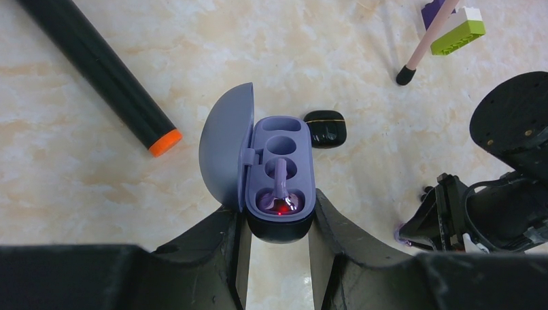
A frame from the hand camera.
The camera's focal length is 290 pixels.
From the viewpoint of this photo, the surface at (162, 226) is 278 mm away.
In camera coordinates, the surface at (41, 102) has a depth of 263 mm.
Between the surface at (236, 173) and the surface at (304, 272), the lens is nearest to the surface at (236, 173).
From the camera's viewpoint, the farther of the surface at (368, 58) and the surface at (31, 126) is the surface at (368, 58).
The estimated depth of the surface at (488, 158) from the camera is 457 mm.
